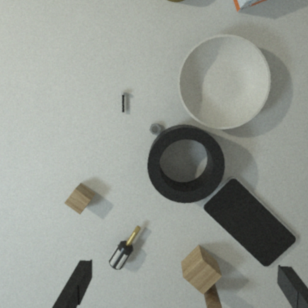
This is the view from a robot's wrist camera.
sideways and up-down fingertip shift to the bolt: 7.8 cm to the left, 10.2 cm up
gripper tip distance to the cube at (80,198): 29.7 cm
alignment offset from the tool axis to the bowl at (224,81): 7.5 cm to the right, 13.0 cm up
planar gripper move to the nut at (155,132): 2.9 cm to the left, 5.2 cm up
